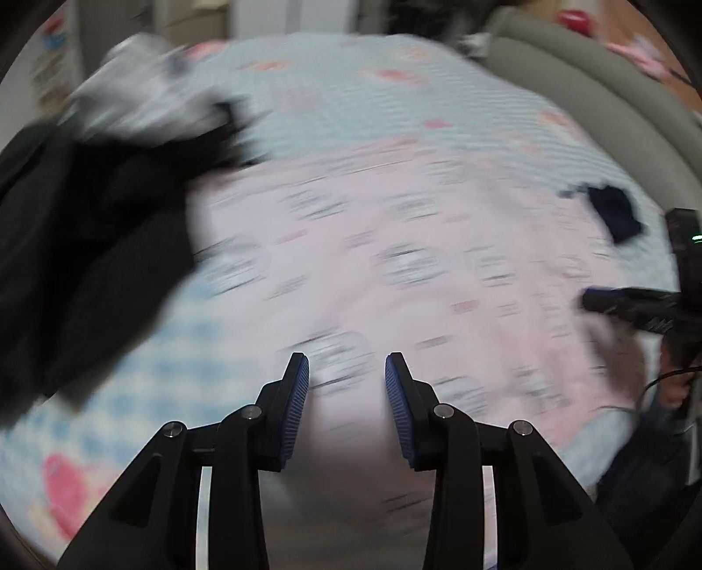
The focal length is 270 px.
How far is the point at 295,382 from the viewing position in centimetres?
9.6

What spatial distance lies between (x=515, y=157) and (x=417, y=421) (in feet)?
1.651

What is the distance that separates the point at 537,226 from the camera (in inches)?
9.87

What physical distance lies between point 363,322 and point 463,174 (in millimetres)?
232

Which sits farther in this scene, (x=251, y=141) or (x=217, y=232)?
(x=251, y=141)

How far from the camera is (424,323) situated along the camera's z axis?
0.160 metres

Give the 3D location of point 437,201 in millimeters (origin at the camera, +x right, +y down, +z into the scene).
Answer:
(85, -82, 228)

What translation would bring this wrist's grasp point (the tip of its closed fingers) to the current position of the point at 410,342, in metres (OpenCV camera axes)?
(0.038, -0.005, 0.021)

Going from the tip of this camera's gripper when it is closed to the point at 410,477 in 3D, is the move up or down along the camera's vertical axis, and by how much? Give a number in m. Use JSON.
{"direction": "down", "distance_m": 0.055}

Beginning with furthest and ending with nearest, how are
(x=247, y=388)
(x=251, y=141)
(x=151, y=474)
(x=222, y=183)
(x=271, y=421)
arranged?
(x=251, y=141) → (x=222, y=183) → (x=247, y=388) → (x=271, y=421) → (x=151, y=474)

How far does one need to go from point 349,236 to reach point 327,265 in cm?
3.1

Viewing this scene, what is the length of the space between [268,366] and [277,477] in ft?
0.186

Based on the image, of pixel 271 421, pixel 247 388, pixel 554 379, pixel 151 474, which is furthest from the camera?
pixel 554 379

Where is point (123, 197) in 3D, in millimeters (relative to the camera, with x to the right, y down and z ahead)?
(-163, -69, 140)

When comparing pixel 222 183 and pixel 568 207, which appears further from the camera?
pixel 568 207

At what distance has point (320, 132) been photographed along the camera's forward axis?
0.944ft

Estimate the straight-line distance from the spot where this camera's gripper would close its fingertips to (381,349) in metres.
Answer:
0.026

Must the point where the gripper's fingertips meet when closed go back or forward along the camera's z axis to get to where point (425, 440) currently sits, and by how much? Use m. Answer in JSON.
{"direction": "back", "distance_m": 0.065}

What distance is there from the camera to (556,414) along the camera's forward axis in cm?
13.9

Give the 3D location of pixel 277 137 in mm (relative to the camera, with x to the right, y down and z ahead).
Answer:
(-78, -178, 269)

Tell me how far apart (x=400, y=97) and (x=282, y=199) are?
41.2 cm

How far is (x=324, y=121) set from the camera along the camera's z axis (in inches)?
12.18

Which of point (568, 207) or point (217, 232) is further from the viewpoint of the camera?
point (568, 207)

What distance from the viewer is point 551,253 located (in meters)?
0.229

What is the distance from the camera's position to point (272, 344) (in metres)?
0.137

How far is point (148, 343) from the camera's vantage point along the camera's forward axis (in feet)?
0.406

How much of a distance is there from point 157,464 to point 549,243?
35.4 cm
